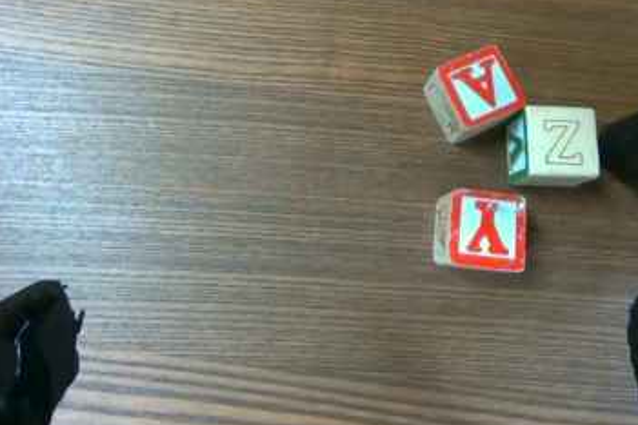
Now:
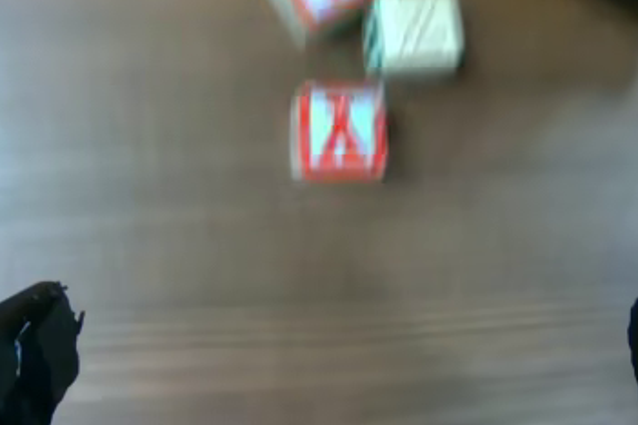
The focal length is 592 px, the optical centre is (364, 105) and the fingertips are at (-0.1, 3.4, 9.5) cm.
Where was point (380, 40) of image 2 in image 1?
[525, 156]
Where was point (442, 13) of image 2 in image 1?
[581, 138]
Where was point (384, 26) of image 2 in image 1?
[530, 145]
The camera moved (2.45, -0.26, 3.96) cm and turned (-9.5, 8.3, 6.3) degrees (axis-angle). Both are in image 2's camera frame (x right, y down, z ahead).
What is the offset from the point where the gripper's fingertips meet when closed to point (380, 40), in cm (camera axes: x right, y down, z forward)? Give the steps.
In image 1: (525, 156)
Lens distortion: small
Corrected for the turn = (525, 156) rotated by (9.5, -8.3, -6.3) degrees = (435, 45)
Disparity in x = 435 - 380 = 55 px
Pixels from centre = 435 - 364 = 71 px
Depth = (focal length * move right - pixels from centre * move ahead) / disparity = (592 * 2.45 - 71 * 3.96) / 55 = (1450.4 - 281.16) / 55 = 1169.24 / 55 = 21.3 cm
Right of the camera = (x - centre x) * depth / focal length = (380 - 364) * 21.3 / 592 = 0.6 cm
Down from the camera = (y - centre y) * depth / focal length = (40 - 105) * 21.3 / 592 = -2.3 cm
From the fingertips = (right, down, depth) - fingertips = (0.6, -2.3, 21.3) - (-0.1, 3.4, 9.5) = (0.7, -5.7, 11.8) cm
If I closed now, would that point be between the fingertips? no
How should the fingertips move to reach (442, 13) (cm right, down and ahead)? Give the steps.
In image 1: (581, 138)
Lens distortion: small
Corrected for the turn = (581, 138) rotated by (9.5, -8.3, -6.3) degrees = (486, 22)
Disparity in x = 486 - 442 = 44 px
Pixels from centre = 486 - 364 = 122 px
Depth = (focal length * move right - pixels from centre * move ahead) / disparity = (592 * 2.45 - 122 * 3.96) / 44 = (1450.4 - 483.12) / 44 = 967.28 / 44 = 22.0 cm
Right of the camera = (x - centre x) * depth / focal length = (442 - 364) * 22.0 / 592 = 2.9 cm
Down from the camera = (y - centre y) * depth / focal length = (13 - 105) * 22.0 / 592 = -3.4 cm
From the fingertips = (right, down, depth) - fingertips = (2.9, -3.4, 22.0) - (-0.1, 3.4, 9.5) = (3.0, -6.8, 12.5) cm
If I closed now, would that point be between the fingertips? no
